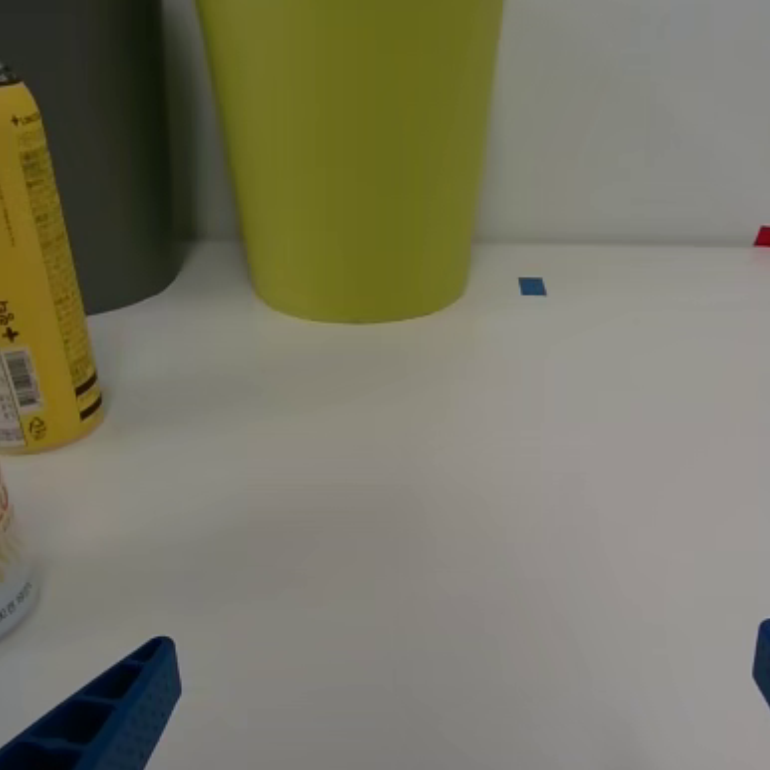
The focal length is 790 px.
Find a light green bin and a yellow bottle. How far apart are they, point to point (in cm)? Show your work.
Light green bin: at (352, 100), depth ≈ 44.2 cm
Yellow bottle: at (42, 368), depth ≈ 35.8 cm
Gap in the image plane ≈ 20.4 cm
Depth gap = 44.2 − 35.8 = 8.4 cm
Distance = √(gap in the image plane² + depth gap²) = √(20.4² + 8.4²) = 22.1 cm
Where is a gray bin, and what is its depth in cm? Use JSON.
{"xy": [82, 16], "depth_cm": 43.2}
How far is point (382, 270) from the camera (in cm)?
50.6
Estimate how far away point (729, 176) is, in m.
0.670
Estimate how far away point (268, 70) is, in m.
0.437
